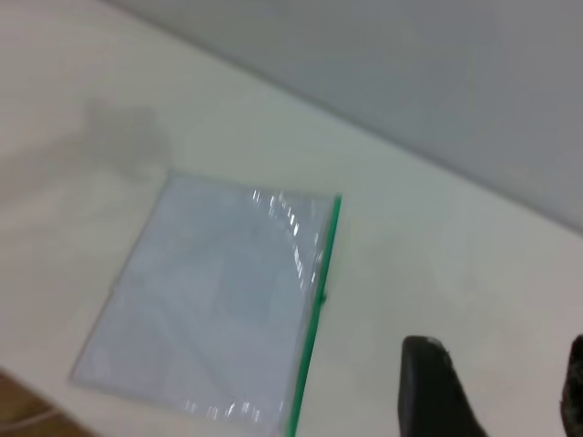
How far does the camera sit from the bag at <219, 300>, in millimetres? About 646 mm from the camera.
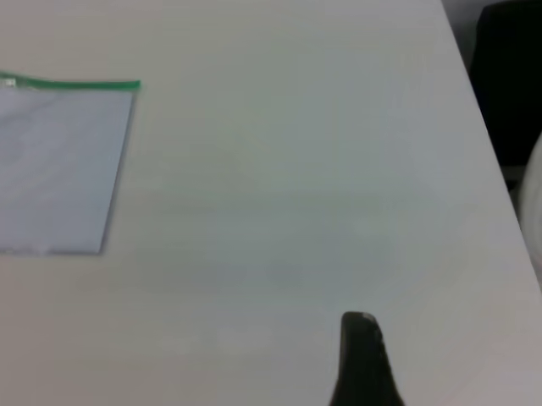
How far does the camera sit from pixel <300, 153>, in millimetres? About 496 mm from the camera.
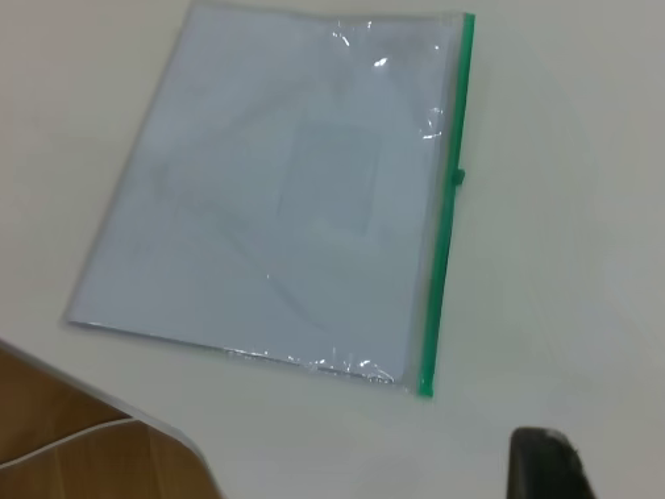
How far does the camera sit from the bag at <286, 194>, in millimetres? About 576 mm from the camera.
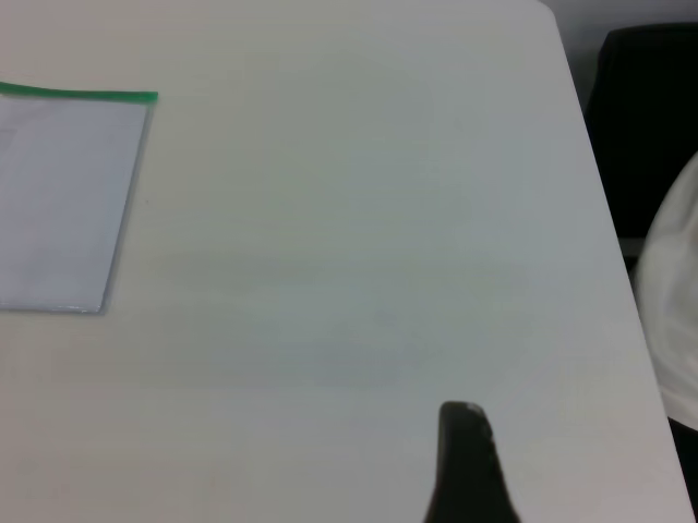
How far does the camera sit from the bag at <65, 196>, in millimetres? About 491 mm from the camera.
